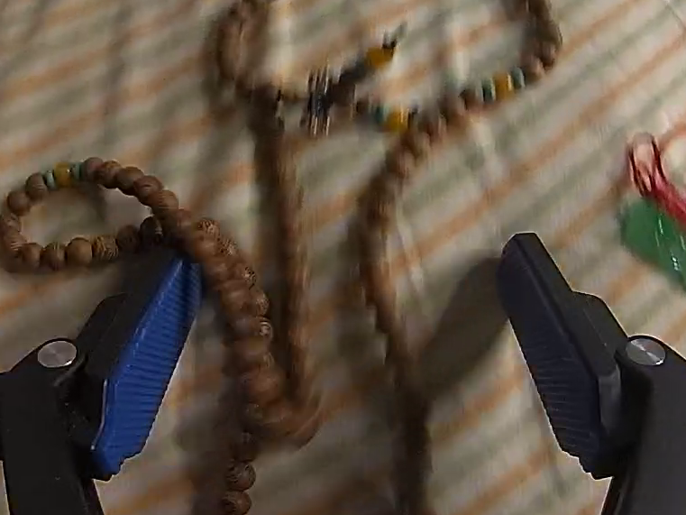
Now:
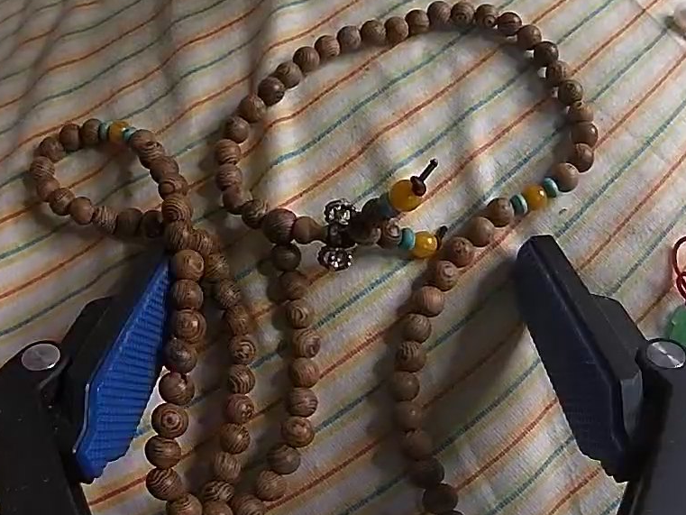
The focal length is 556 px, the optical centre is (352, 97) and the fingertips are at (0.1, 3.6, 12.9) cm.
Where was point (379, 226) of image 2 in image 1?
[356, 98]
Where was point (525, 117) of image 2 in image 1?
[498, 24]
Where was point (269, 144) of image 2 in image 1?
[268, 29]
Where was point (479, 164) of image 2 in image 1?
[454, 57]
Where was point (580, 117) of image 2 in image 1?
[547, 24]
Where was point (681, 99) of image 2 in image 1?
[644, 24]
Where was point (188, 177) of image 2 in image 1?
[193, 52]
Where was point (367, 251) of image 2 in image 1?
[345, 123]
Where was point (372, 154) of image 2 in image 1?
[359, 43]
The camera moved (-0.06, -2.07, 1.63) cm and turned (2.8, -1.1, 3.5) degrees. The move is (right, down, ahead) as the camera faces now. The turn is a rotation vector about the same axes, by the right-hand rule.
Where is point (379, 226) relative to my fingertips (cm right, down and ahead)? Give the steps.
In image 1: (356, 98)
Lens distortion: small
Corrected for the turn = (356, 98) rotated by (-2.8, 1.1, -3.5) degrees = (368, 125)
Parallax in y = 125 - 226 = -101 px
Pixels from centre = 125 - 97 = 28 px
Depth = (focal length × move down - pixels from centre × move ahead) / parallax = (556 × (-2.07) - 28 × 1.63) / (-101) = (-1150.92 - 45.64) / (-101) = -1196.56 / (-101) = 11.8 cm
Right of the camera = (x - centre x) × depth / focal length = (379 - 352) × 11.8 / 556 = 0.6 cm
Down from the camera = (y - centre y) × depth / focal length = (226 - 97) × 11.8 / 556 = 2.7 cm
From the fingertips = (right, down, depth) - fingertips = (0.6, 2.7, 11.8) - (0.1, 3.6, 12.9) = (0.5, -0.9, -1.1) cm
If I closed now, would that point be between the fingertips? maybe
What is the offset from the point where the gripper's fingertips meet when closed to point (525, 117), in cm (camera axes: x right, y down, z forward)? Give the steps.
In image 1: (498, 24)
Lens distortion: small
Corrected for the turn = (498, 24) rotated by (-2.8, 1.1, -3.5) degrees = (505, 42)
Parallax in y = 42 - 117 = -75 px
Pixels from centre = 42 - 97 = -55 px
Depth = (focal length × move down - pixels from centre × move ahead) / parallax = (556 × (-2.07) - (-55) × 1.63) / (-75) = (-1150.92 - (-89.65)) / (-75) = -1061.27 / (-75) = 14.2 cm
Right of the camera = (x - centre x) × depth / focal length = (525 - 352) × 14.2 / 556 = 4.4 cm
Down from the camera = (y - centre y) × depth / focal length = (117 - 97) × 14.2 / 556 = 0.5 cm
From the fingertips = (right, down, depth) - fingertips = (4.4, 0.5, 14.2) - (0.1, 3.6, 12.9) = (4.3, -3.1, 1.3) cm
If I closed now, would that point be between the fingertips? no
